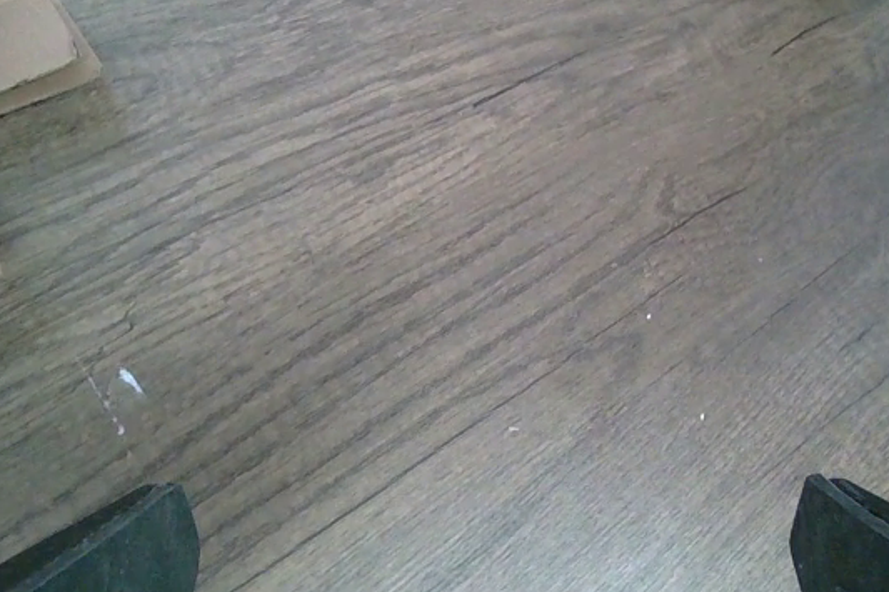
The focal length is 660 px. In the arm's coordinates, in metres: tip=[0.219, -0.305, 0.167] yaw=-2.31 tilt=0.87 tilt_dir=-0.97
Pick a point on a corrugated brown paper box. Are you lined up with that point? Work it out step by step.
Corrugated brown paper box: at (19, 50)
Where the gripper would land if lowered vertically: (383, 546)
Error right in the image ≈ -0.151 m
Error up in the image ≈ 0.174 m
Image right, in the arm's axes = (cos(yaw), sin(yaw)) = (cos(-2.31), sin(-2.31)) = (-0.674, -0.739)
Image up, in the arm's axes = (-sin(yaw), cos(yaw)) = (0.739, -0.674)
Move = error right × image right + error up × image up = -0.151 × (-0.674, -0.739) + 0.174 × (0.739, -0.674) = (0.230, -0.006) m
Target = tip + move = (0.219, -0.305) + (0.230, -0.006) = (0.449, -0.311) m
Length of the move = √(0.230² + (-0.006)²) = 0.230 m
Lined up (within 0.02 m)? 0.230 ≥ 0.02, so no
